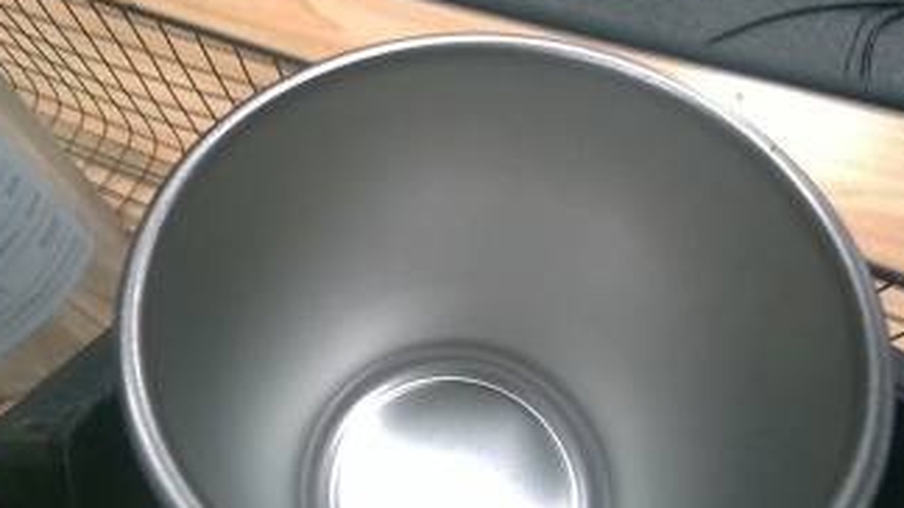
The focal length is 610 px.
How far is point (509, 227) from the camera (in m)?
0.100
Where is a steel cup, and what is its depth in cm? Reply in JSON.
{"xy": [500, 336], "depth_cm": 11.5}
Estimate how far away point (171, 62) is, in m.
0.274
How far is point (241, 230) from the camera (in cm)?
8.3
